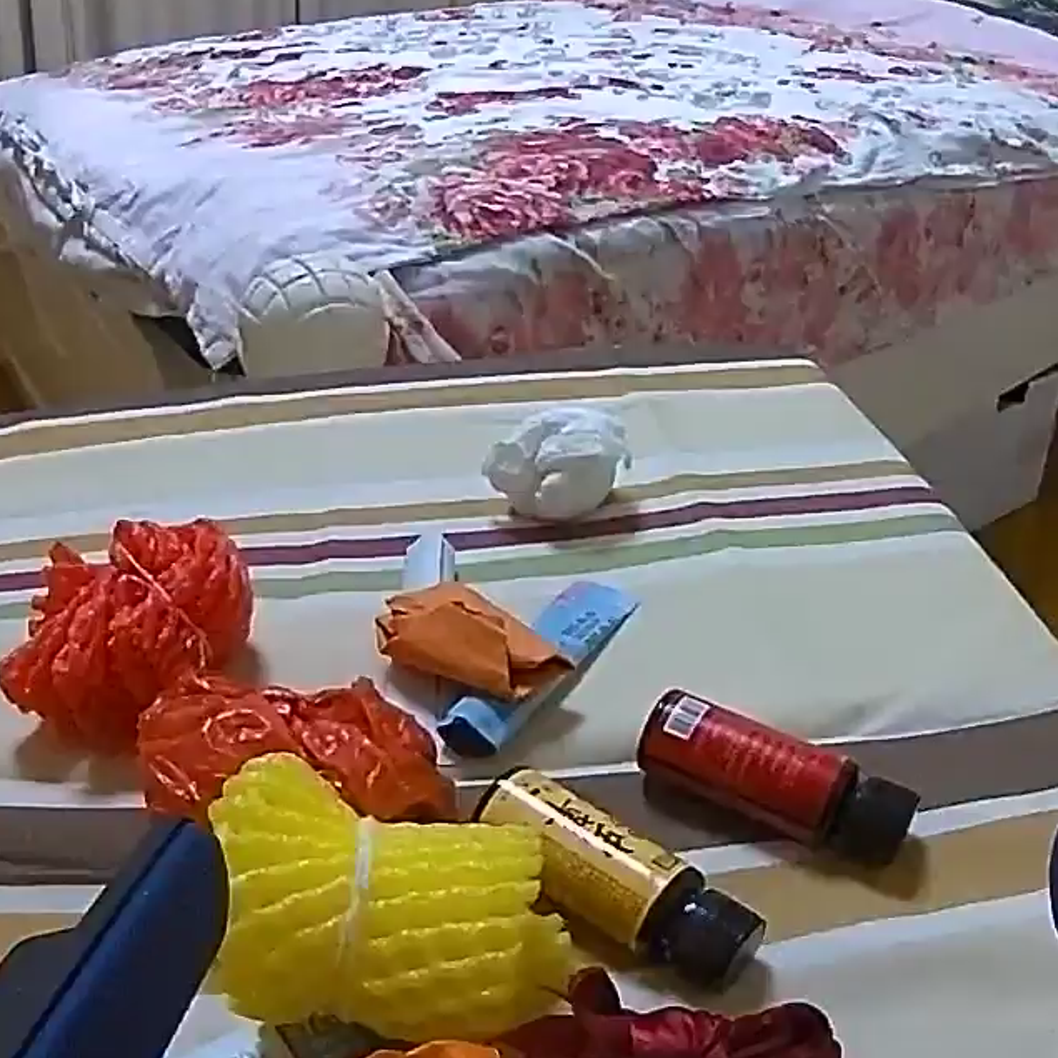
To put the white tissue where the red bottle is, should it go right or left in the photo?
right
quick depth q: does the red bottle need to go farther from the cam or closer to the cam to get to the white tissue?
farther
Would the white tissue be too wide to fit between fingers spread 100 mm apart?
nope
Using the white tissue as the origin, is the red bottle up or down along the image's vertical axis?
down
